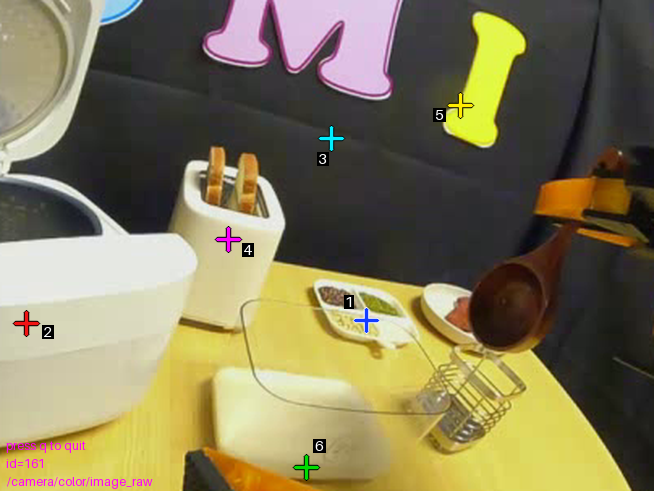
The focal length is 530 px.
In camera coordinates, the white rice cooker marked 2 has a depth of twenty-seven centimetres.
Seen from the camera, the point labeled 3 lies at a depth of ninety centimetres.
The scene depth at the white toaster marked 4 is fifty-seven centimetres.
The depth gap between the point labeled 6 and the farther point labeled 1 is thirty-three centimetres.
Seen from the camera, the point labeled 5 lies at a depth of ninety-seven centimetres.
